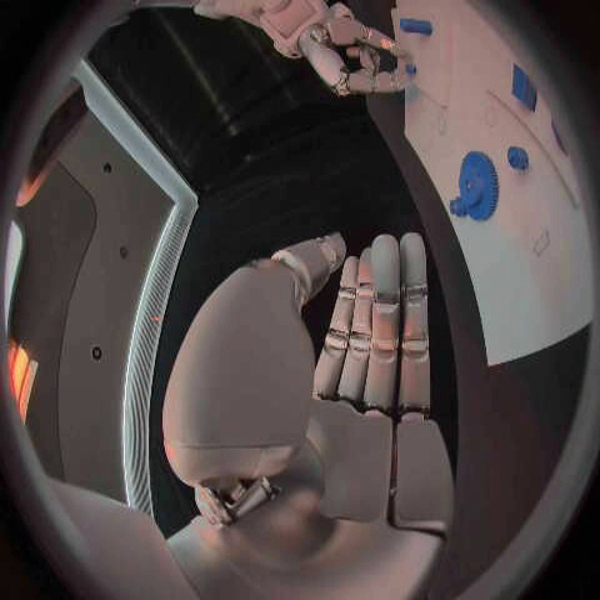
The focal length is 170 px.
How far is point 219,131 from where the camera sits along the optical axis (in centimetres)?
89.8

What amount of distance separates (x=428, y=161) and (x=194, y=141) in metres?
1.509

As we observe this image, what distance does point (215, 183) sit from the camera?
4.172 ft

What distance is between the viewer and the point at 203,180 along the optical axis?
124.5cm

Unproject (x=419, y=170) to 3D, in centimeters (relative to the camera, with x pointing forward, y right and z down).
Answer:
(27.0, 25.0, -22.1)

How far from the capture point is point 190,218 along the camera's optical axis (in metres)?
1.289

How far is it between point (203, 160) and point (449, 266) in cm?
163.4

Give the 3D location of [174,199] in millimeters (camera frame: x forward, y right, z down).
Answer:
(1146, -1134, -712)

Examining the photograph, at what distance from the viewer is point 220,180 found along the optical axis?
1.247 m

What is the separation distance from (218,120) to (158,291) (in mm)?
1149

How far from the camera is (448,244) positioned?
0.715 ft

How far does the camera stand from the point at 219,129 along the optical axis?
0.883m

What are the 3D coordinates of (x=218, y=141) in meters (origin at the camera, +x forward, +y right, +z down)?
(0.961, -0.627, -0.942)

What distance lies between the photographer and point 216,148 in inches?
39.56

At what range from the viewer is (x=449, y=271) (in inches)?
9.01

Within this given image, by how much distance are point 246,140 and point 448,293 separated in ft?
4.356

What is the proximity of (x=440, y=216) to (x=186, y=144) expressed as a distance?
163.2 centimetres

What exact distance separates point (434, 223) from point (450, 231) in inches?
2.82
